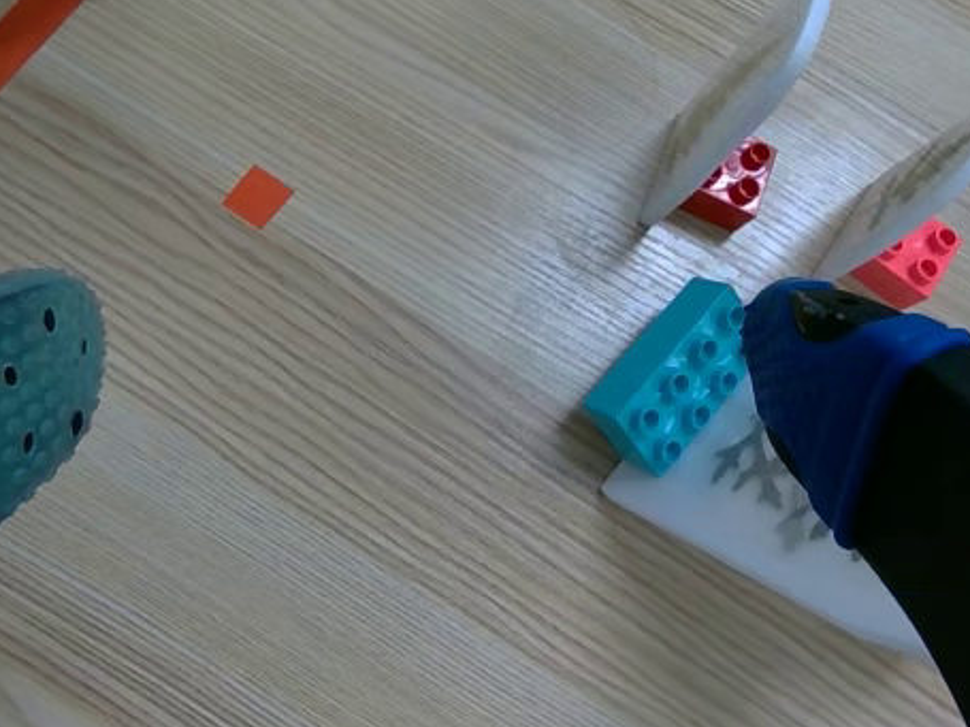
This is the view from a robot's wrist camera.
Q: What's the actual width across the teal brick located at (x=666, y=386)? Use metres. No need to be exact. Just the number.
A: 0.04
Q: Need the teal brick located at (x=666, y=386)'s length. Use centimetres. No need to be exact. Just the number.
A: 7
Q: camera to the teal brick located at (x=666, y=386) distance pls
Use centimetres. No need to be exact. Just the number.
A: 28
